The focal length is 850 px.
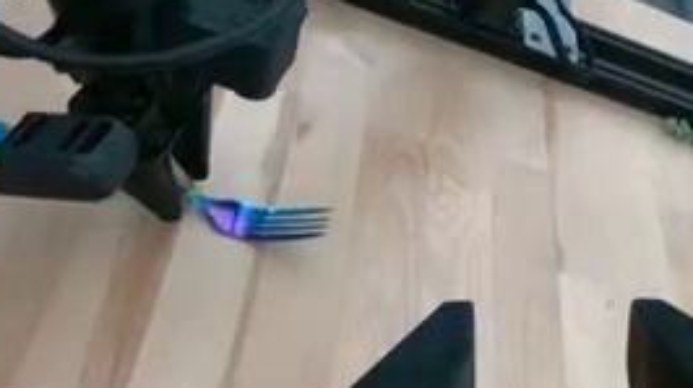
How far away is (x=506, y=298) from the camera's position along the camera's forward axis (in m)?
0.505

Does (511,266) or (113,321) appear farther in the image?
(511,266)

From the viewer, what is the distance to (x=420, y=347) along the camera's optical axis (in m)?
0.089

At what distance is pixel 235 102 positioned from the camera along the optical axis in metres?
0.544

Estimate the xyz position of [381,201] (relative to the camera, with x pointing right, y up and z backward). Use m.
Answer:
(0.024, -0.005, -0.526)

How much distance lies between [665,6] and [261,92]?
8.540 feet

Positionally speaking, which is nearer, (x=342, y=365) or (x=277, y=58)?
(x=277, y=58)

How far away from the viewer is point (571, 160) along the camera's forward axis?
0.615m

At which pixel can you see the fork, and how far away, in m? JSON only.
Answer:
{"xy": [269, 220], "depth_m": 0.488}

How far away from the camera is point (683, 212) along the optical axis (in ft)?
2.023

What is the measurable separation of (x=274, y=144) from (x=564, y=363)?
8.67 inches

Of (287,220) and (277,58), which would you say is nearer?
(277,58)

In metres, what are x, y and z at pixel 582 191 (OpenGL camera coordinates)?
(0.172, 0.002, -0.595)

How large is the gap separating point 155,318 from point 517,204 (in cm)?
25.4

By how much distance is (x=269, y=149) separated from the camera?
0.528 metres

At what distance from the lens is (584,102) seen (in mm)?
669

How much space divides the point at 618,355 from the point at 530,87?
0.244 m

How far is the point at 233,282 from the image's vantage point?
0.455 meters
